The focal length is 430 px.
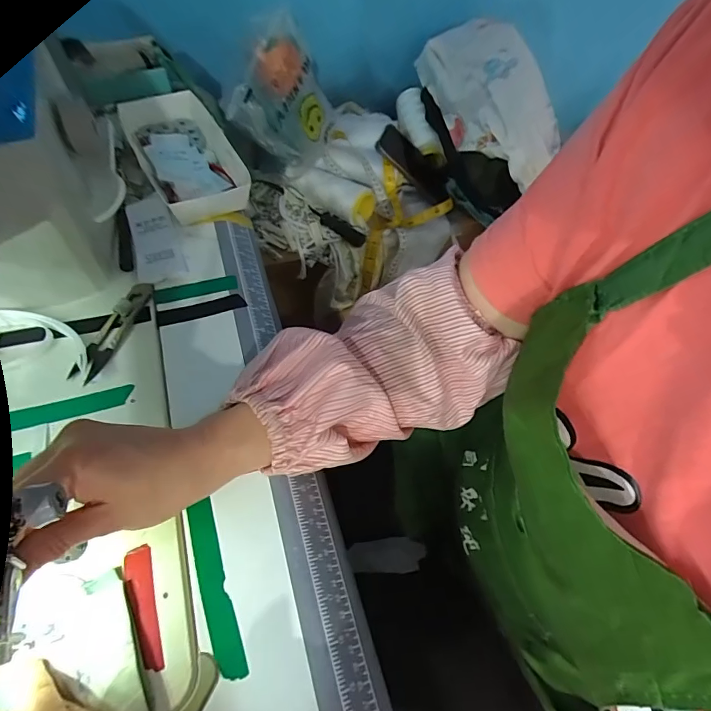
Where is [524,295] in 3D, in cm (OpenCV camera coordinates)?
(10.9, -3.9, 27.8)

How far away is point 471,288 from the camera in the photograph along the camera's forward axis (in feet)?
0.977

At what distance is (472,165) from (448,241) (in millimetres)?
128

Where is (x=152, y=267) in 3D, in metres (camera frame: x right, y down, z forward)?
(-0.196, -0.085, 0.417)

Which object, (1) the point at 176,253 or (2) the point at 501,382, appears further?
(1) the point at 176,253

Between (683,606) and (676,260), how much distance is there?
14.1 cm

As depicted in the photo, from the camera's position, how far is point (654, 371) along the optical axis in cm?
19.6

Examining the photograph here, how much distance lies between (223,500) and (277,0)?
0.606 meters

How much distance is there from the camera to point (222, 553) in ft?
0.947

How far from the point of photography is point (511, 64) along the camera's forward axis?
665mm

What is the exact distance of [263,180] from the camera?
736 mm

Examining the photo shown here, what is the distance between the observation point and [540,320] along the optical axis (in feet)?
0.868

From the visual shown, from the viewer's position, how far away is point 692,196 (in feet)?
0.577

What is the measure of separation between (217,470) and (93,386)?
0.158 meters

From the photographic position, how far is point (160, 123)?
51.8 centimetres

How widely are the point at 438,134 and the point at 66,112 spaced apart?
60.2 cm

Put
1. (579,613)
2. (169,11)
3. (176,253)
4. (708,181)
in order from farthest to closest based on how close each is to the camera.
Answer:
(169,11), (176,253), (579,613), (708,181)

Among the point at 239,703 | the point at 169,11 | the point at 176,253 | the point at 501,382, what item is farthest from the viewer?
the point at 169,11

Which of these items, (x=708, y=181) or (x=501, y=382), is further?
(x=501, y=382)

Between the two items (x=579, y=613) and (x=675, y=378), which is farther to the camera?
(x=579, y=613)

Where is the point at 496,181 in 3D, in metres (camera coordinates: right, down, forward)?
(0.234, -0.289, 0.715)

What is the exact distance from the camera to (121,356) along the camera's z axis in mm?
363

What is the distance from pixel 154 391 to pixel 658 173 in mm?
357
